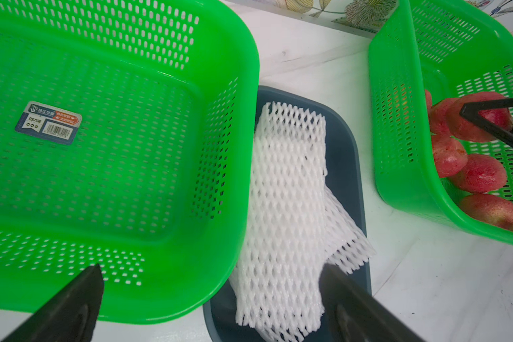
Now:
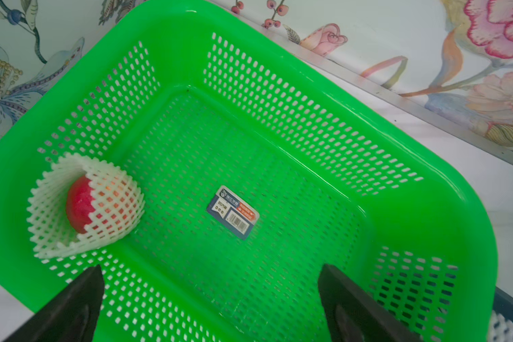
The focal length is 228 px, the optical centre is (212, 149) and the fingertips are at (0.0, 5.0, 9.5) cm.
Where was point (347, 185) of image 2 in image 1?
[165, 64]
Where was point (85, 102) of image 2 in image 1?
out of view
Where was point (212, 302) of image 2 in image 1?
[55, 215]
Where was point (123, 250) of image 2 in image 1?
out of view
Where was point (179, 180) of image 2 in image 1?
out of view
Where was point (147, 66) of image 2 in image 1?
out of view
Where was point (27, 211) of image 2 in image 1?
out of view
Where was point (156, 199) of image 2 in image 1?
out of view
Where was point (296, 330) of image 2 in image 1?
[150, 205]
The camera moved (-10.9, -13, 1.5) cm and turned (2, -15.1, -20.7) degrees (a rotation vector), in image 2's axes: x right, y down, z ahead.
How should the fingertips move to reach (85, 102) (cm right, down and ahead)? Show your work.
Match in image 1: out of view, so can't triangulate
Estimated depth ≈ 19.8 cm
Right of the camera ≈ -11.0 cm
Down from the camera ≈ -3.9 cm
From the fingertips = (right, down, depth) - fingertips = (-11.0, -3.9, 19.8) - (0.0, 5.0, 9.5) = (-11.0, -8.9, 10.3) cm
Between the fingers? no
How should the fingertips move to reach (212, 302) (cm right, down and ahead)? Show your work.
Match in image 1: (55, 215)
Lens distortion: small
With the camera's turn undone = (55, 215) rotated by (-2, 15.1, 20.7) degrees = (118, 172)
Shift in y = 172 - 302 = -130 px
Pixels from centre = 172 - 149 = 23 px
Depth = (focal length * move down - pixels from centre * move ahead) / shift = (228 * (-13) - 23 * 1.5) / (-130) = (-2964 - 34.5) / (-130) = -2998.5 / (-130) = 23.1 cm
Right of the camera ≈ 0.0 cm
Down from the camera ≈ 14.6 cm
From the fingertips = (right, down, depth) - fingertips = (0.0, 14.6, 23.1) - (0.0, 5.0, 9.5) = (0.0, 9.6, 13.6) cm
Between the fingers? no
